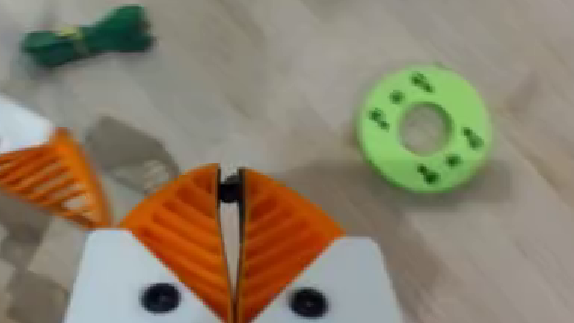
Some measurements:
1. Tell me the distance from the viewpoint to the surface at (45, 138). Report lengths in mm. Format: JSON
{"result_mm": 244}
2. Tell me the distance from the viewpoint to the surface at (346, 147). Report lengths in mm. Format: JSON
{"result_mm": 416}
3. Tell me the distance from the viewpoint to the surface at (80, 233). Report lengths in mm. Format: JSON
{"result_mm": 420}
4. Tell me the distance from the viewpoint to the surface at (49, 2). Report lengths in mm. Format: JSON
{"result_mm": 416}
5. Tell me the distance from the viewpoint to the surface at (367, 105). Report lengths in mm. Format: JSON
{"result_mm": 396}
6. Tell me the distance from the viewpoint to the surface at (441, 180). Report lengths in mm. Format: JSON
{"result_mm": 395}
